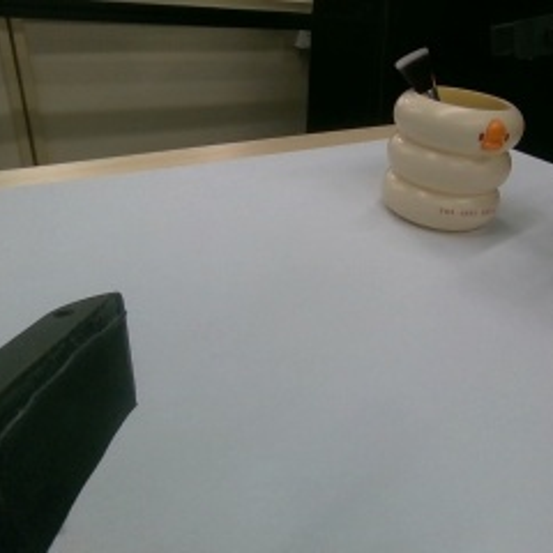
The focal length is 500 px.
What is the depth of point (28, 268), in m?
0.29
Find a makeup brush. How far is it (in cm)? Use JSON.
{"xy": [413, 63], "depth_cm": 37.9}
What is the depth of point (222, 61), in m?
1.61
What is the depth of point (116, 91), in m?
1.45
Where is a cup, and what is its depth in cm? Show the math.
Position in the image: (461, 130)
Edge pixels: (387, 143), (508, 173)
Size in the image = √((508 - 387)² + (173 - 143)²) = 125 px
Physical size ≈ 9.7 cm
Depth = focal length × physical size / size in the image = 500 × 9.7 / 125 = 38.8 cm
